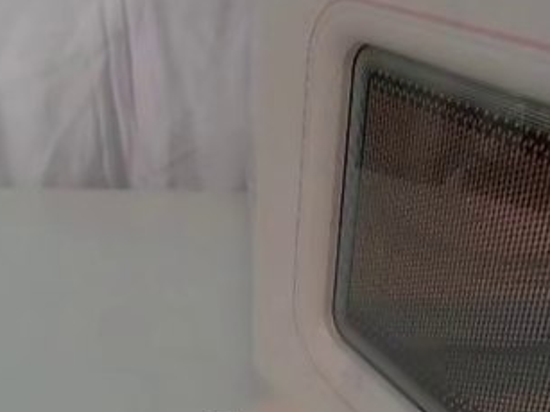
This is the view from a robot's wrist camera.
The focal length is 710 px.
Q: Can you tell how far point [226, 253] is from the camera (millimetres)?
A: That's 539 millimetres.
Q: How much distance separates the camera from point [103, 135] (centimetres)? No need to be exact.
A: I'd estimate 69 centimetres.
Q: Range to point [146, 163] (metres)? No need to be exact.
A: Point [146, 163] sits about 0.70 metres away.
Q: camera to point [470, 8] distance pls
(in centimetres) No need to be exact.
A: It's 20 centimetres away.
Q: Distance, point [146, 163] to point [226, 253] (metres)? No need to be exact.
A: Straight line: 0.20 metres.
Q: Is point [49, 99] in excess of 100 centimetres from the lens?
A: No.
